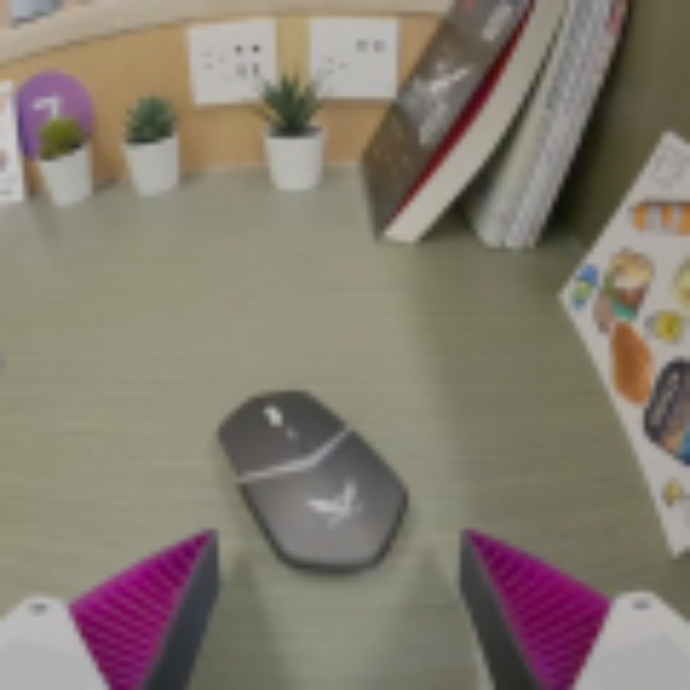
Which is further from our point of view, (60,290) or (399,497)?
(60,290)

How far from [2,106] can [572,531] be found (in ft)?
2.16

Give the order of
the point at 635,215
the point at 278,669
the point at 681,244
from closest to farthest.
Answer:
the point at 278,669
the point at 681,244
the point at 635,215

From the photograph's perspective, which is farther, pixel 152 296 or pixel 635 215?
pixel 152 296

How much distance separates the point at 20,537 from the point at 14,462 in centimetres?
5.1

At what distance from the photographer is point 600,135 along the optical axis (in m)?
0.35

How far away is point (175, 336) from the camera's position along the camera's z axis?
31.5 centimetres

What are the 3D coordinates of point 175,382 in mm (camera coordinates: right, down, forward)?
(-100, 22, 285)

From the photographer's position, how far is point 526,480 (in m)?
0.24

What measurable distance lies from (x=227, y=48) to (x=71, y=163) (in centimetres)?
19.9

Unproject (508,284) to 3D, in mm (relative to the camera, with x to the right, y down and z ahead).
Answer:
(123, -45, 361)

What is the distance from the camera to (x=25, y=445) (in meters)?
0.24

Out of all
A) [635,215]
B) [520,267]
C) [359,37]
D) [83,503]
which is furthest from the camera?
[359,37]

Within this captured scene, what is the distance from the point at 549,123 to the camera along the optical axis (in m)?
0.33

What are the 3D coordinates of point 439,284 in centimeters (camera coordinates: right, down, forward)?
(6.9, -4.4, 35.9)

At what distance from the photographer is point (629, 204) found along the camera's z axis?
0.29m

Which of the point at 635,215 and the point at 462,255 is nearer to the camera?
the point at 635,215

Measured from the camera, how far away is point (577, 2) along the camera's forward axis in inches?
10.26

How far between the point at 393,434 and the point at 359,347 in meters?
0.07

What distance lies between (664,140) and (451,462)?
0.25 meters

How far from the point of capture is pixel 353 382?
287 mm

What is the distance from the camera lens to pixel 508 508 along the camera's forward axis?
0.736ft

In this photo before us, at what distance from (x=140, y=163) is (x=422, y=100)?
278mm
